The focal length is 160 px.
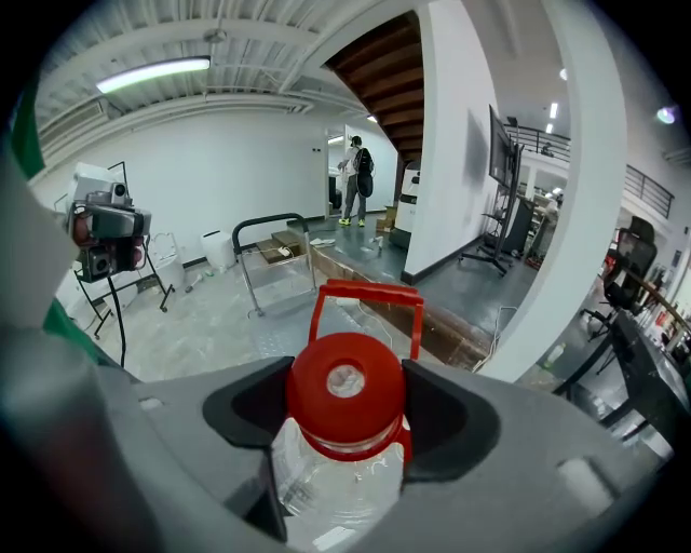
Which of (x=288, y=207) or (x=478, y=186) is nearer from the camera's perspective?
(x=478, y=186)

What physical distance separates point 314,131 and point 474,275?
3.668 metres

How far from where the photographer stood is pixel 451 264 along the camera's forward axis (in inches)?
65.18

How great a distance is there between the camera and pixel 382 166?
3744mm

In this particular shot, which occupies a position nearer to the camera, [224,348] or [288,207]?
[224,348]

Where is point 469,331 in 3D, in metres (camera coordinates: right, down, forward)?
(0.783, 0.324, 0.860)

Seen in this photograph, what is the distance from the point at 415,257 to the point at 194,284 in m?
2.701

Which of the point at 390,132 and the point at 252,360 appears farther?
the point at 390,132

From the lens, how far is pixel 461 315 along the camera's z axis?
974 mm

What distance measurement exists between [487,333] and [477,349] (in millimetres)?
167

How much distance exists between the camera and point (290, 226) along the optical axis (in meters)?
3.131

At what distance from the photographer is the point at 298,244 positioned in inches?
96.53

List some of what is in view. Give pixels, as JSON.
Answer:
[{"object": "clear water jug", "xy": [342, 379]}]

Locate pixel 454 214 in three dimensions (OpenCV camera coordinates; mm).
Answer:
(1038, -625, 1325)

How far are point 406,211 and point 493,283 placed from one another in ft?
4.076

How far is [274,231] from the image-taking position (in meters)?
3.069

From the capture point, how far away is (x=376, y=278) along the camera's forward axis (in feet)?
4.581

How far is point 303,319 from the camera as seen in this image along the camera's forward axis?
1.110 metres
